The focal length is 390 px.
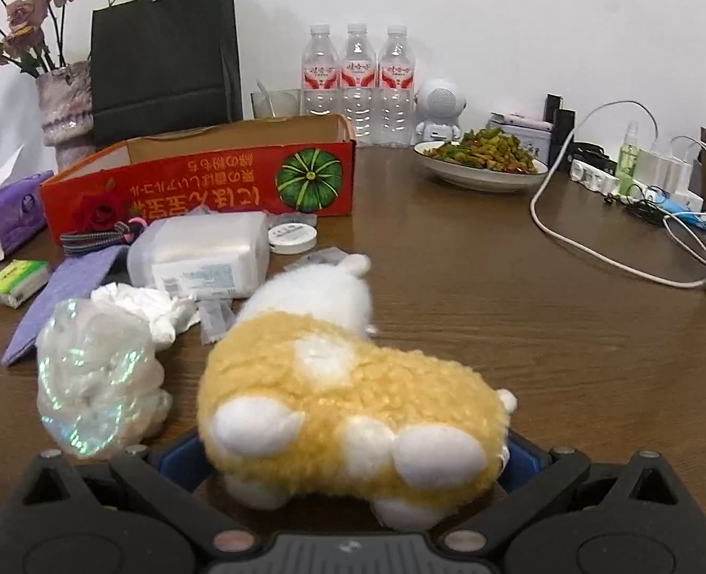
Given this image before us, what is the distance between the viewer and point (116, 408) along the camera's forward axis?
125 millimetres

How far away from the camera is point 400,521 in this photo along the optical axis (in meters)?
0.092

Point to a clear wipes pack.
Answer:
(202, 258)

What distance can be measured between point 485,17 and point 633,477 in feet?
2.512

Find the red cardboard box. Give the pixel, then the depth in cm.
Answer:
(202, 184), 32.8 cm

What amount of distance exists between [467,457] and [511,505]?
0.077ft

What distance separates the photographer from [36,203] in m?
0.383

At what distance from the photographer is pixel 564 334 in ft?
0.707

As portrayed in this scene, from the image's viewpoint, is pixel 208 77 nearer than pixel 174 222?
No

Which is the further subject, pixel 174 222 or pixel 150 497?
pixel 174 222

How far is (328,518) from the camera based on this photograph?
0.123m

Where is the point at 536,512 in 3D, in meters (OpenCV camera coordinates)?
(0.035, 0.041, 0.059)

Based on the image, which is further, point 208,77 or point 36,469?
point 208,77

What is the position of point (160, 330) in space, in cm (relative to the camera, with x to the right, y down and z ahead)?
(-9.7, 2.0, 18.1)

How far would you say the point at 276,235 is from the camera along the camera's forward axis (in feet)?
1.005

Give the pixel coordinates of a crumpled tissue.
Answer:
[143,306]

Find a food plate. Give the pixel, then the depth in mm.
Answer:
(480, 162), 431 mm

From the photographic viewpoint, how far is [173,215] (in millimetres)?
342

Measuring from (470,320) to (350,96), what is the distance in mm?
524

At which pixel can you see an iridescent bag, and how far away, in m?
(96, 374), 0.125 m

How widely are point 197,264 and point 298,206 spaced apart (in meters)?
0.147

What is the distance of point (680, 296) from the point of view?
26.2 centimetres
